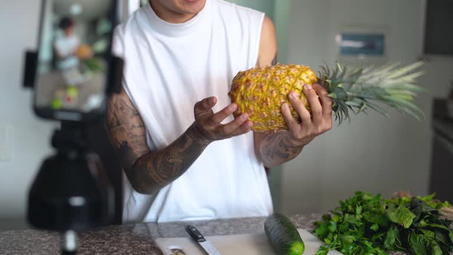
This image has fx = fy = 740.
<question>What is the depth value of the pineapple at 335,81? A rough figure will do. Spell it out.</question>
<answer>One hundred thirty-nine centimetres</answer>
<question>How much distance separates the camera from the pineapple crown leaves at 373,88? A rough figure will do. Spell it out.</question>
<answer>One hundred thirty-seven centimetres</answer>
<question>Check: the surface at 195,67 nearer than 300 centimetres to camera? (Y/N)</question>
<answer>Y</answer>
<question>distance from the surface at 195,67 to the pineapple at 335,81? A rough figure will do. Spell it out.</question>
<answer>Forty-two centimetres</answer>
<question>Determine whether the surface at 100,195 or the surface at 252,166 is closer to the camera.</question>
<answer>The surface at 100,195</answer>
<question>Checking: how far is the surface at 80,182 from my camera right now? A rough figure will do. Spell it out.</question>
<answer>Eighty-five centimetres</answer>
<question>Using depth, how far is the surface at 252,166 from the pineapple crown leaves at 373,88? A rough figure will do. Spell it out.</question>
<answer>Forty-four centimetres</answer>
